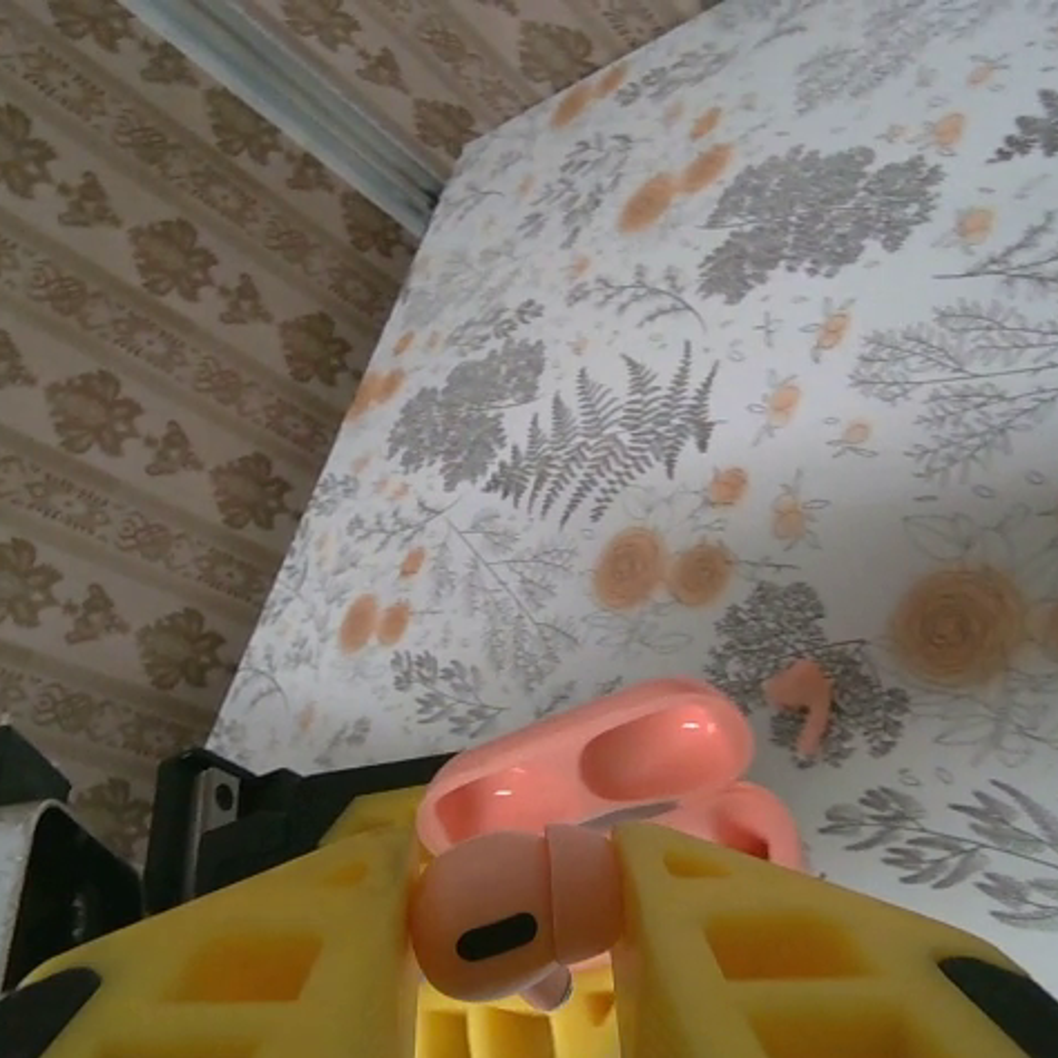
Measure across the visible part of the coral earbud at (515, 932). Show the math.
Physical span ≈ 1.4 cm
Edge pixels: (515, 833), (515, 992)
Span in the image = 992 - 833 = 159 px
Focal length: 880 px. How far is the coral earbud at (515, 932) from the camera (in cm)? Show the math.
Depth = focal length * physical span / span in the image = 880 * 1.4 / 159 = 7.7 cm
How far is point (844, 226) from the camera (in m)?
0.383
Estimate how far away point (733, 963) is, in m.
0.072
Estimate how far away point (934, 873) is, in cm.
24.8
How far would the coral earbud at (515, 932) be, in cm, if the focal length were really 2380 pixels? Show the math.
Depth = focal length * physical span / span in the image = 2380 * 1.4 / 159 = 21.0 cm
